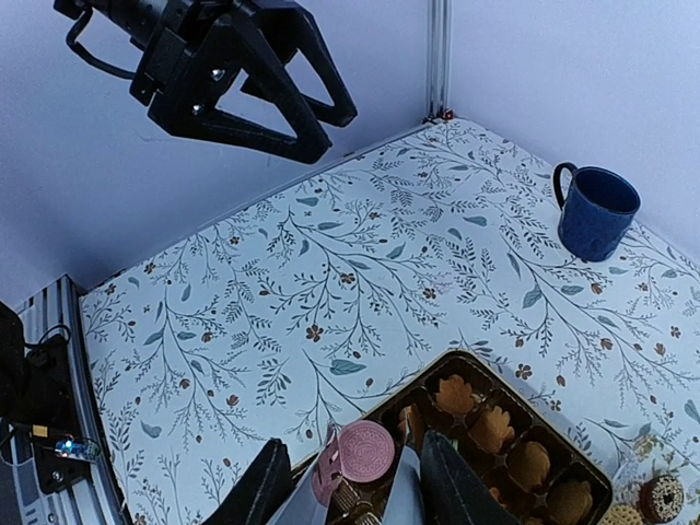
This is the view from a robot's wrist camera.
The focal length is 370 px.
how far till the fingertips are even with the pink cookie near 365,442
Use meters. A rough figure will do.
0.10 meters
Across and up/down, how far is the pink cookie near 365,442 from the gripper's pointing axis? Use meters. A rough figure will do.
0.01 meters to the right, 0.13 meters down
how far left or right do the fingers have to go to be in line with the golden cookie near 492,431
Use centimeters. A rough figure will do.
11 centimeters to the right
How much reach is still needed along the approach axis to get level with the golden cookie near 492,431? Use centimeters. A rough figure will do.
11 centimeters
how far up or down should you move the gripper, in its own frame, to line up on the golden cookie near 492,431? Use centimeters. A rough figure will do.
14 centimeters down
